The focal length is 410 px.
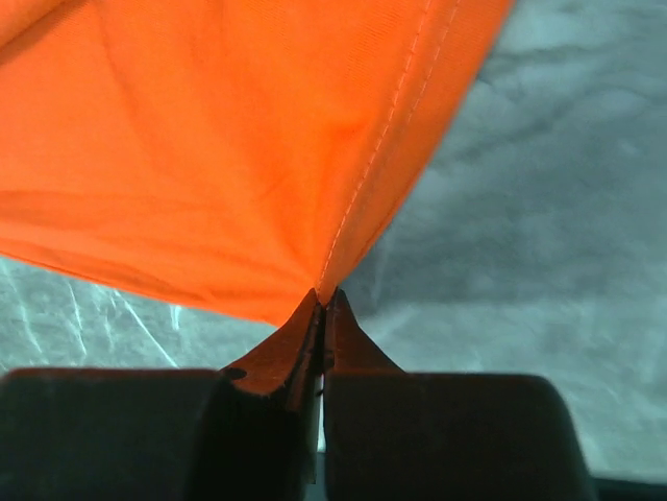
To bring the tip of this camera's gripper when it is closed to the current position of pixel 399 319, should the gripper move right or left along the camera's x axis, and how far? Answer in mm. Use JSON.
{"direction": "right", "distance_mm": 28}

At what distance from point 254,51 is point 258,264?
7.2 cm

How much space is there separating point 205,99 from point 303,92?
28mm

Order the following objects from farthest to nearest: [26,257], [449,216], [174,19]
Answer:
[26,257], [449,216], [174,19]

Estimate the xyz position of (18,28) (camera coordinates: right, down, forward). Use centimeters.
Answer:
(-8.8, -6.0, 11.1)

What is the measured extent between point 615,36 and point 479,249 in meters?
0.07

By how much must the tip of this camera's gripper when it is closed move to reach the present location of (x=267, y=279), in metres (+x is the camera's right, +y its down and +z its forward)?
(-0.022, -0.007, 0.003)

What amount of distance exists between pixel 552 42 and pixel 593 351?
11.2cm

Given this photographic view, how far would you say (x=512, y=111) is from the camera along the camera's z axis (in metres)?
0.10

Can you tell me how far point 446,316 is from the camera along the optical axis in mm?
153

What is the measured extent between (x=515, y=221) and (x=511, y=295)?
0.102 ft

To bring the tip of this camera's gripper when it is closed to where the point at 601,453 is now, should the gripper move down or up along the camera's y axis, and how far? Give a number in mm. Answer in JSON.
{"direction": "down", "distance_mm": 78}

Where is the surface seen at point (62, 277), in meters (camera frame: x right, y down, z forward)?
(-0.123, 0.012, 0.179)

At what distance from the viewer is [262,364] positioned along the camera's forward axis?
0.08m

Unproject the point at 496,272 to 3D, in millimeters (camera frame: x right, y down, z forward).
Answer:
(52, 8, 137)

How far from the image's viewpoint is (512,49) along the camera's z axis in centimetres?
9.6

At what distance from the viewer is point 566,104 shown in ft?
0.33

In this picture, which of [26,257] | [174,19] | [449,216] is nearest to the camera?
[174,19]

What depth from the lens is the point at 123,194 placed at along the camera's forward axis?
0.14 meters

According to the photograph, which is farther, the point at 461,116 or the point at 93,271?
the point at 93,271

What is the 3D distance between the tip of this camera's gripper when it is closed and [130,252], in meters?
0.08

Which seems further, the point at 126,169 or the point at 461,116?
the point at 126,169

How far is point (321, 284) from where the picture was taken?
5.72 inches

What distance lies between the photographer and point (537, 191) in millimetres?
116

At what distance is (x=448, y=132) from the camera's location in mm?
110

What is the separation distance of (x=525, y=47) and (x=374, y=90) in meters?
0.04

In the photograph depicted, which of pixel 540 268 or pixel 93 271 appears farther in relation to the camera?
pixel 93 271
